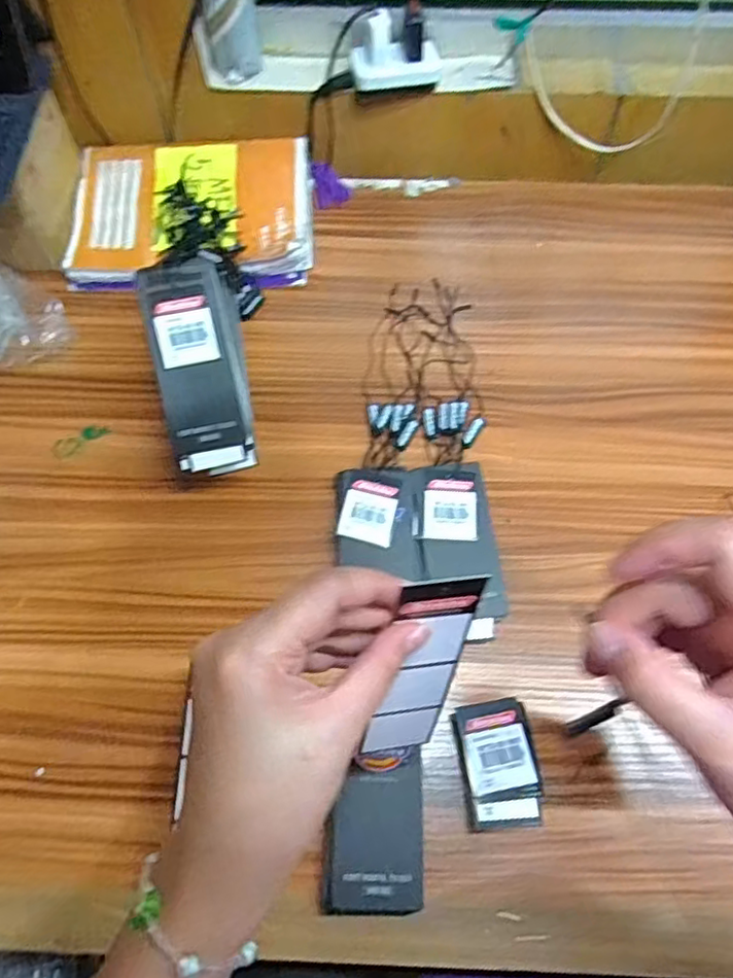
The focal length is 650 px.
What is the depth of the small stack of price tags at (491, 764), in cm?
38.3
